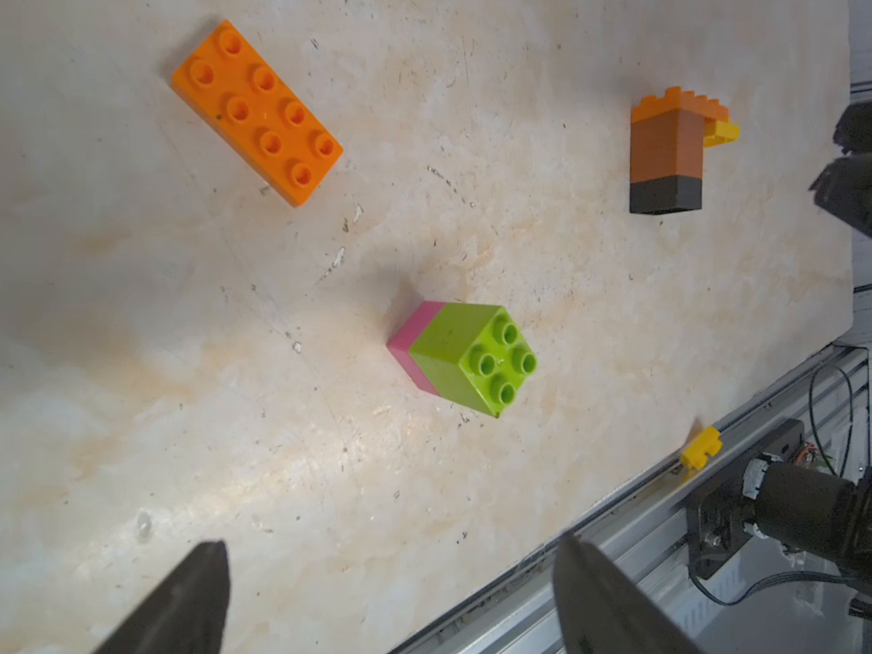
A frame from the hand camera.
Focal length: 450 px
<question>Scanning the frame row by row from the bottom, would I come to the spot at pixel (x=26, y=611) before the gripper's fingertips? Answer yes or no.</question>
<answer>Yes.</answer>
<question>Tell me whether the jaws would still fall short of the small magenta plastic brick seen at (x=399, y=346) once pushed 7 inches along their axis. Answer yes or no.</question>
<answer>No.</answer>
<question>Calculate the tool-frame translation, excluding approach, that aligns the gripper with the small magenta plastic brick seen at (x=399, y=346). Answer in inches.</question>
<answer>Right: 0.3 inches and down: 1.1 inches.</answer>
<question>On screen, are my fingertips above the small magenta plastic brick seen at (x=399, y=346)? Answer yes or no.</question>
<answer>No.</answer>
